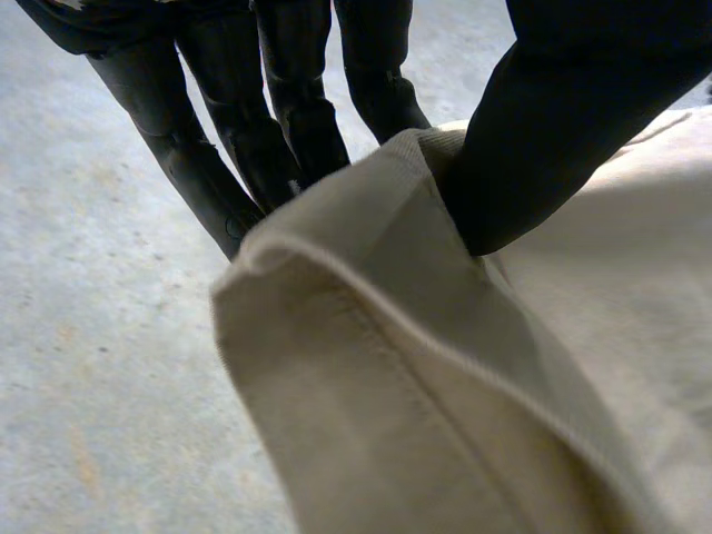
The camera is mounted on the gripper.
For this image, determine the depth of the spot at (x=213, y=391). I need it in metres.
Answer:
Around 0.685 metres
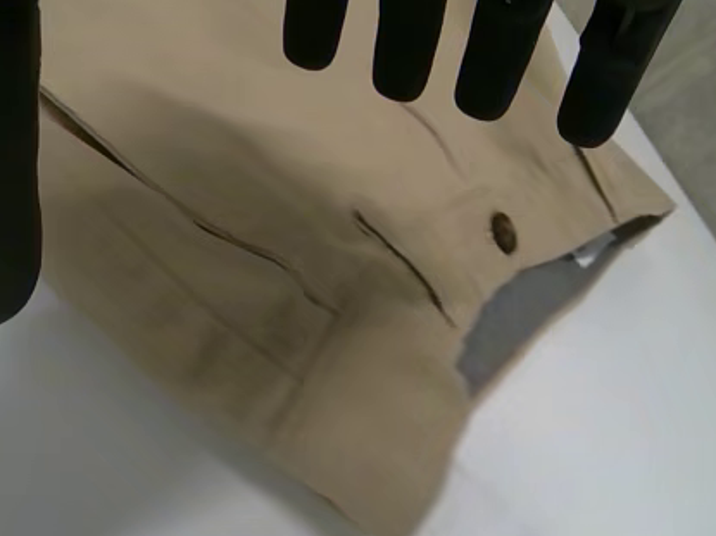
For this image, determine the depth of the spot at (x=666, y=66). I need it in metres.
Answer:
Around 0.654 metres
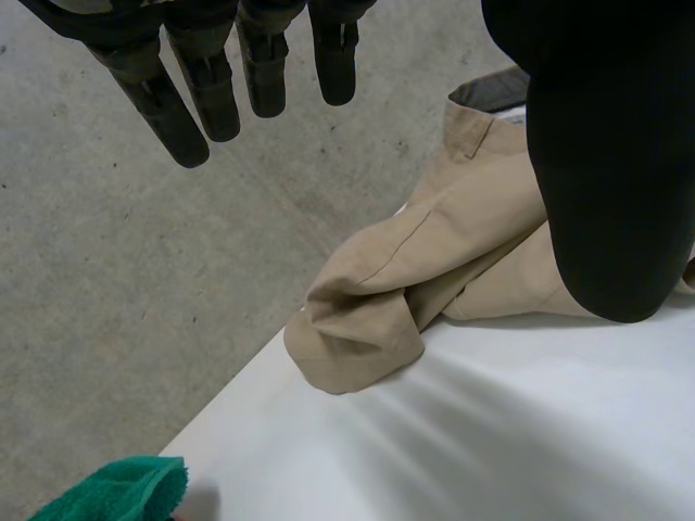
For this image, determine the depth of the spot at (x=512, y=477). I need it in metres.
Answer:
Around 0.213 metres
